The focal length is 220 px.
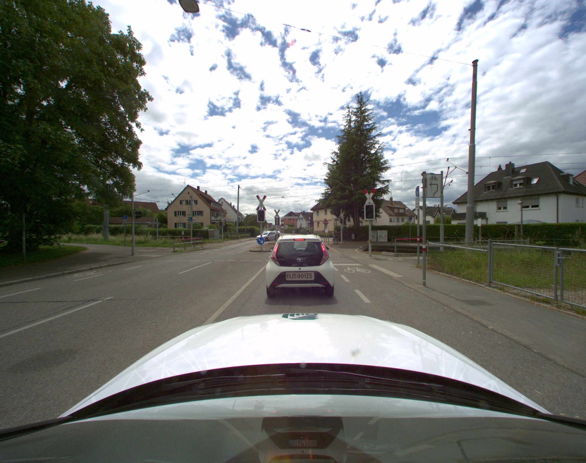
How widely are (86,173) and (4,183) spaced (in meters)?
2.42

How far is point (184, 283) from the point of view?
666 centimetres

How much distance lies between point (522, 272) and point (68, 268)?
640 inches

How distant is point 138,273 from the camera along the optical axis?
8.43 meters

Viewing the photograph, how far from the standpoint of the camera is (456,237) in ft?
67.2

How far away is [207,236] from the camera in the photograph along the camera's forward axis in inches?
1341

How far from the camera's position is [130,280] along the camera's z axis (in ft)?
23.8

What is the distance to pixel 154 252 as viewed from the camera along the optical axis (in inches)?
645

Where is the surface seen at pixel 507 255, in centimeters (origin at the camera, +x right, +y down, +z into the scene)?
(749, 89, 779)

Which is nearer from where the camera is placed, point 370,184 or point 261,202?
point 261,202

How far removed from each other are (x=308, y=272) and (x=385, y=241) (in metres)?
23.2

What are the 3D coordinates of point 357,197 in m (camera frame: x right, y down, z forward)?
(6.70, -3.54, 24.36)

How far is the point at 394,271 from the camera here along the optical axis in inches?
317

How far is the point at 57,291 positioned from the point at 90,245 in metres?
21.5

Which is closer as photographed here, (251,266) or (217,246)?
(251,266)

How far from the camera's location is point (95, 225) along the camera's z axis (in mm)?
50733

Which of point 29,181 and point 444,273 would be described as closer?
point 444,273

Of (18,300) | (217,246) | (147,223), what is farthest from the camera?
(147,223)

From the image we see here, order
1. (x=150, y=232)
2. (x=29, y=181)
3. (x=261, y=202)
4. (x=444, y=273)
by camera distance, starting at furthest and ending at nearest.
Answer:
(x=150, y=232)
(x=261, y=202)
(x=29, y=181)
(x=444, y=273)

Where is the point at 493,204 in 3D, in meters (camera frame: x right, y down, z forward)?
(28.67, -3.76, 31.97)

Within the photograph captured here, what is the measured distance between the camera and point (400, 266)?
9.37 metres

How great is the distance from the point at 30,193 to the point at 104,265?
456 cm

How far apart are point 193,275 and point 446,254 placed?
933 centimetres
